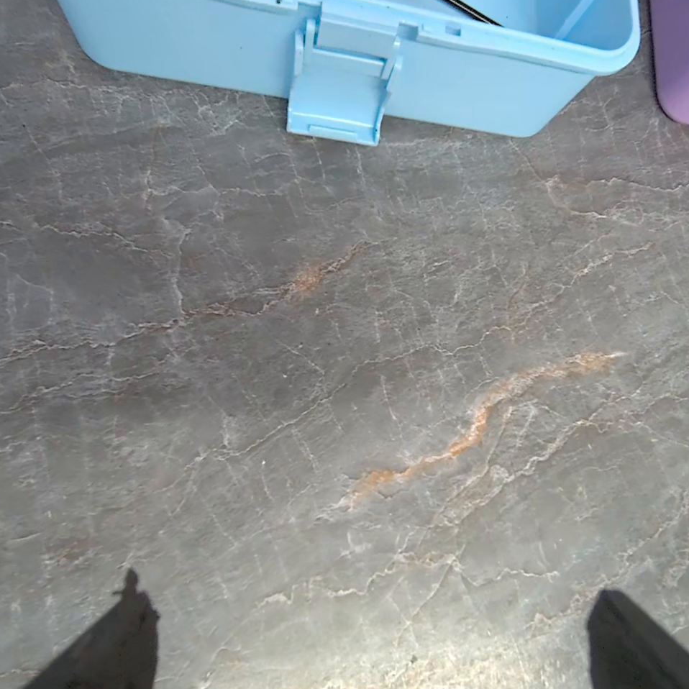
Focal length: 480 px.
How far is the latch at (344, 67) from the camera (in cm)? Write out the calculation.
True span ~ 6.0 cm
Edge pixels: (333, 138), (353, 18)
Span in pixels = sqrt((353 - 333)**2 + (138 - 18)**2) = 122 px
Depth = focal length * true span / span in pixels = 480 * 6.0 / 122 = 23.6 cm
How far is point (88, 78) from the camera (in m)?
0.238
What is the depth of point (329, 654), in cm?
22.1
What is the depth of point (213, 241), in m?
0.239
